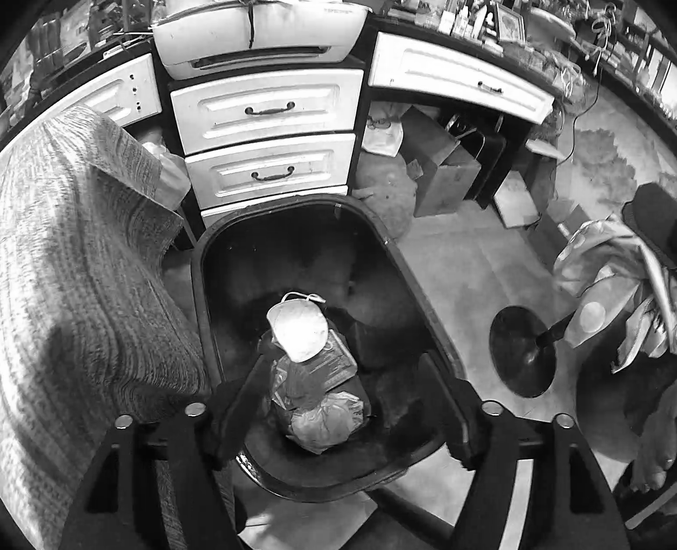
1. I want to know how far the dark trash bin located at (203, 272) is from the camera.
24.4 centimeters.
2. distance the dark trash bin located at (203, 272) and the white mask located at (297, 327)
24.3 centimeters.
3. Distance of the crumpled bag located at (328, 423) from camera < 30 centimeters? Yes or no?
No.
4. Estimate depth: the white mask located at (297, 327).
46.0 centimeters.
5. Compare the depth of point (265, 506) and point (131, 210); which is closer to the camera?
Point (131, 210).
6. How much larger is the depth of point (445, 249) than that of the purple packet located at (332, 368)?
56.5 centimeters.
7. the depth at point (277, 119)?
53.9 centimeters.
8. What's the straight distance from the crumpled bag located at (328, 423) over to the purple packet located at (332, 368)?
10.6 centimeters.
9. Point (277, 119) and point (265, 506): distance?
93.1 centimeters.
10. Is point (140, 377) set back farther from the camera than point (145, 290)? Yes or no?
No.
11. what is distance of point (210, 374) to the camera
19.2 centimeters.
